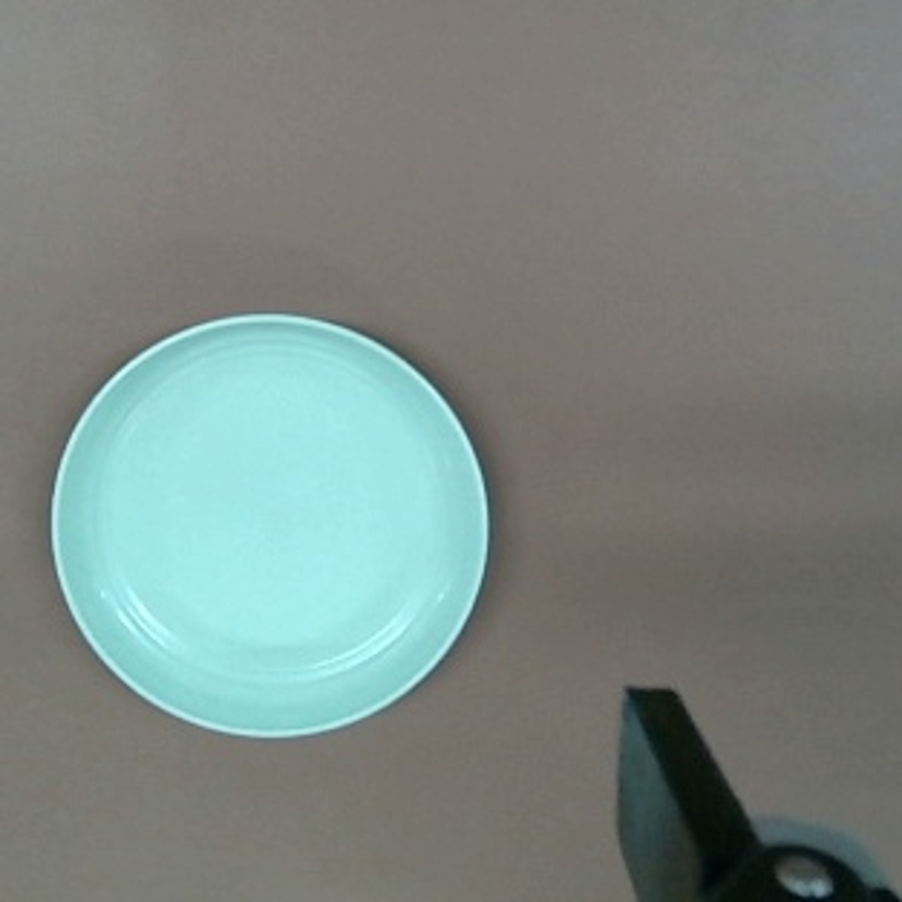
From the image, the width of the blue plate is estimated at 19.7 cm.
